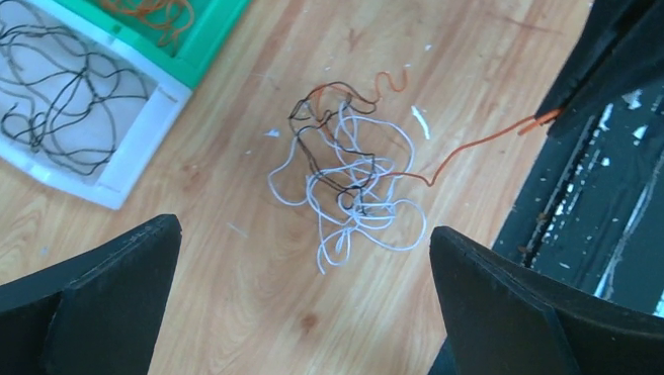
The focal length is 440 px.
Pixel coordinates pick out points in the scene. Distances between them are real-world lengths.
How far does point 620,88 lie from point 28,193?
440mm

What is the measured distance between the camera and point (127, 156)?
348mm

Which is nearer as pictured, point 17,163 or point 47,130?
point 17,163

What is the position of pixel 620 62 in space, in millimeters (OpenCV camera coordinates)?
(92, -40, 143)

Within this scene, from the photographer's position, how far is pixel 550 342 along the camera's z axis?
79mm

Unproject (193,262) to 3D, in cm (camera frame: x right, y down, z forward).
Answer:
(-12.5, 6.7, 38.9)

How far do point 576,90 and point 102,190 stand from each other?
13.00 inches

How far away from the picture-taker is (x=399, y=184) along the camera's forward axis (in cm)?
40.6

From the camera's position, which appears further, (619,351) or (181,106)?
(181,106)

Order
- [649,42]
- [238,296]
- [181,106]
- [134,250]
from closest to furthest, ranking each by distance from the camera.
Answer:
[134,250] → [649,42] → [181,106] → [238,296]

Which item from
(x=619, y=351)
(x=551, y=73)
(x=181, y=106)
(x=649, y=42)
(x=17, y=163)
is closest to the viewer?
(x=619, y=351)

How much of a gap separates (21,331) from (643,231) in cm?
48.5

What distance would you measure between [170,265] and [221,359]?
11.02 inches

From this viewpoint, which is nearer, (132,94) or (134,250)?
(134,250)

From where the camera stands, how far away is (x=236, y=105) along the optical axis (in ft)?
1.306

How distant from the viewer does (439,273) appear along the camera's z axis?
0.139 meters

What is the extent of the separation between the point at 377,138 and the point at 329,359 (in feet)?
0.667

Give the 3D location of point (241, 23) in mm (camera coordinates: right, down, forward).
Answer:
(-86, -154, 402)

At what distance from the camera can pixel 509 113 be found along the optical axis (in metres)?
0.416

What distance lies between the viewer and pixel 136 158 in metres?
0.354

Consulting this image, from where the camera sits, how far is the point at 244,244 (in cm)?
39.3

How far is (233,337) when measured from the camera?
0.388m

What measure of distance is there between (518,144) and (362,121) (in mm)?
147
